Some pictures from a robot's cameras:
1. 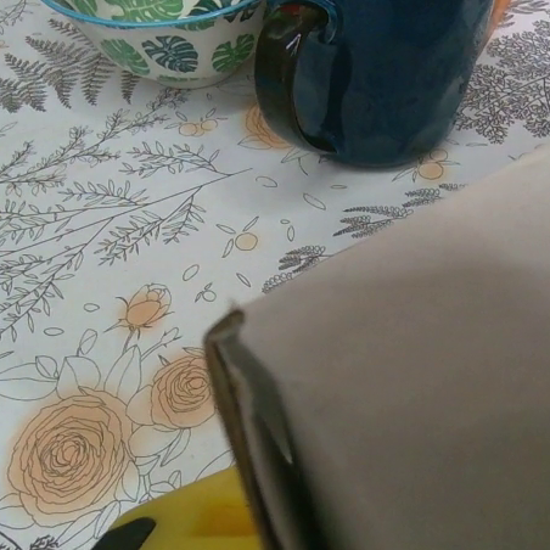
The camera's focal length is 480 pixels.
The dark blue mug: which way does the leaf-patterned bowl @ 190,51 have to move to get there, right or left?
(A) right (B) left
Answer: (A) right
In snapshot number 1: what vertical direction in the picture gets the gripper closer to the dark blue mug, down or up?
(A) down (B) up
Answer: (B) up
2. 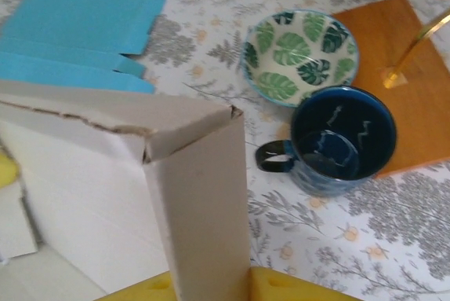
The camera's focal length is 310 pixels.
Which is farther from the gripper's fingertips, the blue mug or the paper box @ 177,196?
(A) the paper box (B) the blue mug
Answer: (B) the blue mug
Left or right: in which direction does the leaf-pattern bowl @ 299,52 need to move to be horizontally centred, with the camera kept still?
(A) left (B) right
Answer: (A) left
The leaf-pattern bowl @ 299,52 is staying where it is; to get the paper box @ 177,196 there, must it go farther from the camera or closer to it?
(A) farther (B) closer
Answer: (A) farther
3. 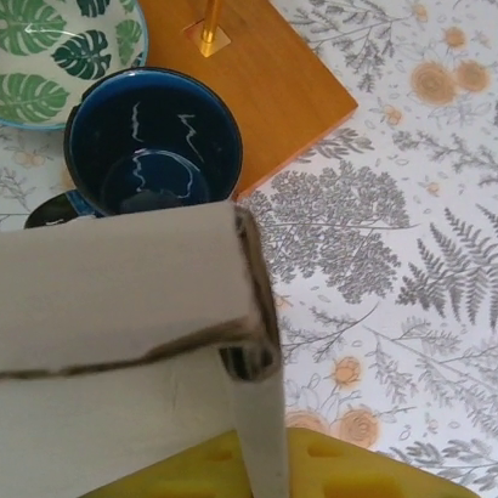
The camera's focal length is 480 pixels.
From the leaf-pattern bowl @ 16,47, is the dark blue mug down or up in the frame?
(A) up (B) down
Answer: (B) down
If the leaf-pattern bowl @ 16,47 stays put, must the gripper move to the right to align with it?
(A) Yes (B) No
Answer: (B) No
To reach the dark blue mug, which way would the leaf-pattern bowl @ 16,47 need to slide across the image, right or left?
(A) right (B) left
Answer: (A) right
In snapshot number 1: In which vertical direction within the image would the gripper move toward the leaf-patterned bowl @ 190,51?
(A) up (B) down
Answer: (A) up
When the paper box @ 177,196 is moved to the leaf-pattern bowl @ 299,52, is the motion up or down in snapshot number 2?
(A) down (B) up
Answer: (B) up
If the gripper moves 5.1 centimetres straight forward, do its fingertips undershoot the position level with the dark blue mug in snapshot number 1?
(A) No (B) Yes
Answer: (B) Yes
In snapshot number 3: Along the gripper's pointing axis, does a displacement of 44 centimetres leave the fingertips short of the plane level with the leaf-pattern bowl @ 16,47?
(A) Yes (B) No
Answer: (B) No
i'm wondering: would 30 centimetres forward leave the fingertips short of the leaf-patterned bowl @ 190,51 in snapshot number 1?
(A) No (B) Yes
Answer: (A) No
